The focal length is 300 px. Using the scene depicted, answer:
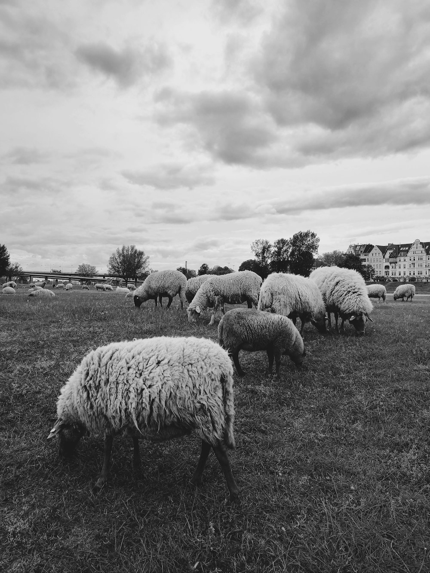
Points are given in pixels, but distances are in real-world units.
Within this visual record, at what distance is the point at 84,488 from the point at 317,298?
898 cm

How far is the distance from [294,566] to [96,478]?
2.65 meters

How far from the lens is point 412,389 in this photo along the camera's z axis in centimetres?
623

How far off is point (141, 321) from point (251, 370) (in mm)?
5137

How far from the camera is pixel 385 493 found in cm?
373

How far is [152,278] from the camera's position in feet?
58.0

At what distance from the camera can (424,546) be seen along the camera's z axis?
3018 millimetres

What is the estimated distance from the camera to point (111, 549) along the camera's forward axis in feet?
10.2

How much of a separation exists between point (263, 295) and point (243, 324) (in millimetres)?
3451

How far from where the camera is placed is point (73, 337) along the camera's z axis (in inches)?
365

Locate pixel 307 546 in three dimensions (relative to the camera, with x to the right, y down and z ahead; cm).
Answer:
(94, 263, 309)

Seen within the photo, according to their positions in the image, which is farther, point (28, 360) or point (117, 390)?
point (28, 360)

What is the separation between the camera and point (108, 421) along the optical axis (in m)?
3.97

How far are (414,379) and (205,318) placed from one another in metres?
8.20

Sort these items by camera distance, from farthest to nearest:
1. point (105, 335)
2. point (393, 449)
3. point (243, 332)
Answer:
point (105, 335)
point (243, 332)
point (393, 449)

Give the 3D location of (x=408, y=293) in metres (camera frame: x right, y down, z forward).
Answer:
(20.03, 0.69, 31.53)

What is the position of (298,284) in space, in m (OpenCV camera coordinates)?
(2.85, -0.08, 10.45)

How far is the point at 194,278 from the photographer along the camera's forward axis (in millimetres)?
16234

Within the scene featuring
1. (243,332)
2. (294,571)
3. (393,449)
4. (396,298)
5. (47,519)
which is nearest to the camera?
(294,571)

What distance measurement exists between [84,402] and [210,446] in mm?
1785

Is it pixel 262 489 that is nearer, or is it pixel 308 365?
pixel 262 489

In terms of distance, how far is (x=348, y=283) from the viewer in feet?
37.4

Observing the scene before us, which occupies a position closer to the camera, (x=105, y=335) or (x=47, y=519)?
(x=47, y=519)
